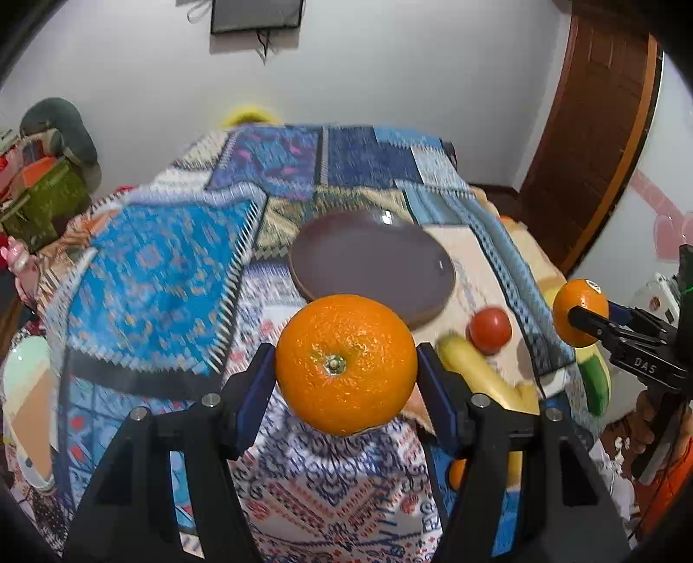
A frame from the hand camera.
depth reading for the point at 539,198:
1620 millimetres.
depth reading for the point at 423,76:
1095 millimetres.
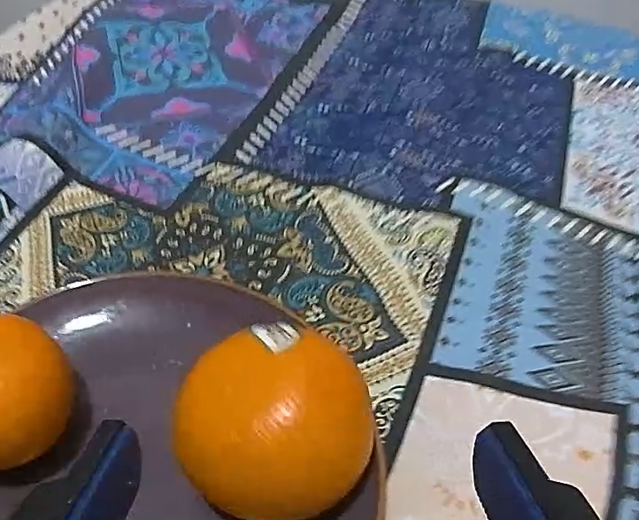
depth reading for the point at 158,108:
370 millimetres.
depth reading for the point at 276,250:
291 millimetres.
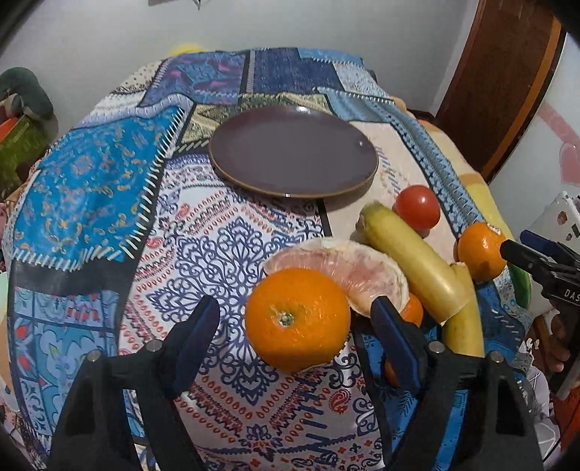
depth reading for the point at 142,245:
172 millimetres.
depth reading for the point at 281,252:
177 millimetres.
